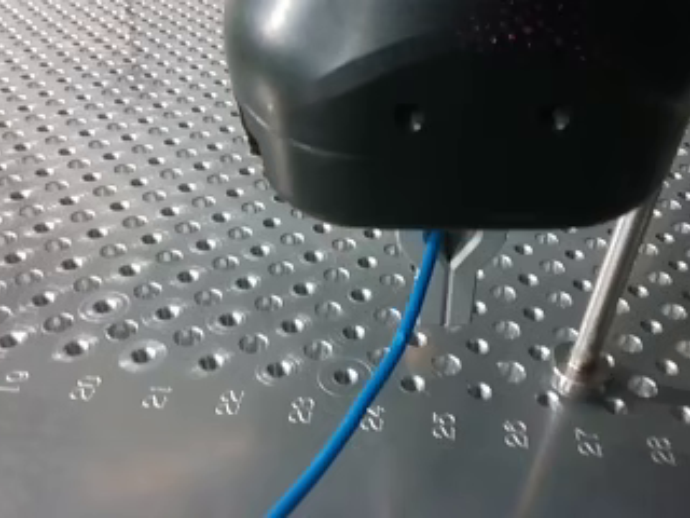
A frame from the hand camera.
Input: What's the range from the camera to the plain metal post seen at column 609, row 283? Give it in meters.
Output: ~0.170 meters
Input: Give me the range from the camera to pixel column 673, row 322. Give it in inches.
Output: ~8.6 inches
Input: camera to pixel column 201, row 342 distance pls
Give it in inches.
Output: ~8.0 inches
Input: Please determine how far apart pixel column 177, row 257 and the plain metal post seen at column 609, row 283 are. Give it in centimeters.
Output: ~14.9 centimeters
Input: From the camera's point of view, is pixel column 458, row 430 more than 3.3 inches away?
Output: yes
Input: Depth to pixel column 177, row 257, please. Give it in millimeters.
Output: ~242 millimeters
